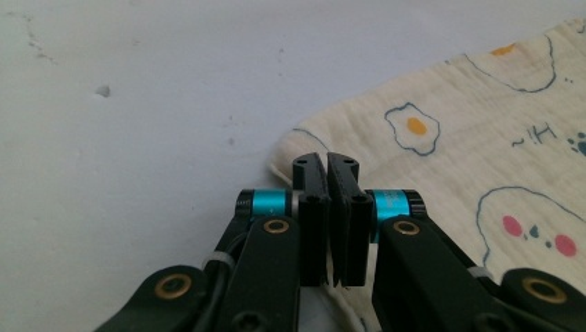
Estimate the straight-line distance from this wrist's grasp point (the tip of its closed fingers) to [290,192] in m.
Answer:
0.03

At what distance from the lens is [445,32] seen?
19.0 centimetres

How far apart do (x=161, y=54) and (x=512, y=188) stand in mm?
175

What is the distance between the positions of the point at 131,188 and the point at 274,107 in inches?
2.66

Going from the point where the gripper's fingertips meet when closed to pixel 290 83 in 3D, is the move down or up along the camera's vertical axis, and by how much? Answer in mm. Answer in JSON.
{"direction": "up", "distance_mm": 48}

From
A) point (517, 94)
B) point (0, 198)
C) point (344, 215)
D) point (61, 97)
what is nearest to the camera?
point (344, 215)

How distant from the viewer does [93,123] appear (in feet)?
0.39

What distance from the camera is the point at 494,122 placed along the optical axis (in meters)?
0.15

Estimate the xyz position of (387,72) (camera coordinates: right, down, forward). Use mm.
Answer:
(51, -51, 162)

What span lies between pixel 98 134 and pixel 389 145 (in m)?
0.12

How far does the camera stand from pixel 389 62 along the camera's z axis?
16.6cm

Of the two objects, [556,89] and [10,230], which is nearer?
[10,230]

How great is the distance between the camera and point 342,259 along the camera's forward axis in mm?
80

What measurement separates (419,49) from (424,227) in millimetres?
142

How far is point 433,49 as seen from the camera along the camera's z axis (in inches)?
7.05

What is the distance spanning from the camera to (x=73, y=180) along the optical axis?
10.7 centimetres

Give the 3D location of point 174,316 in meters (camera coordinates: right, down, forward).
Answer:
(-0.019, 0.024, 0.049)

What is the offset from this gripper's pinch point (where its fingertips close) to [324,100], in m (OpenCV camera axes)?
(0.005, -0.039, 0.031)

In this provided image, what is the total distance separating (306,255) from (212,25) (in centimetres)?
13.8

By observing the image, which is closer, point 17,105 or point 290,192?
point 290,192

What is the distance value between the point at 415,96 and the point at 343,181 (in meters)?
0.10

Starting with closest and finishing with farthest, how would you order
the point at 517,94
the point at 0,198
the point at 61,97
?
the point at 0,198 < the point at 61,97 < the point at 517,94

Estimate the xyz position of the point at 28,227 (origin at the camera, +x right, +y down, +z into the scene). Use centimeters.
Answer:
(-8.6, 2.0, 9.7)

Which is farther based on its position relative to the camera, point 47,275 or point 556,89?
point 556,89

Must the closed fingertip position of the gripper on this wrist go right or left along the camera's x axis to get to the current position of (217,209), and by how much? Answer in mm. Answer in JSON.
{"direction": "left", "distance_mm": 37}

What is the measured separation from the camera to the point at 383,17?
19.0cm

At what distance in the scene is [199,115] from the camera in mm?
130
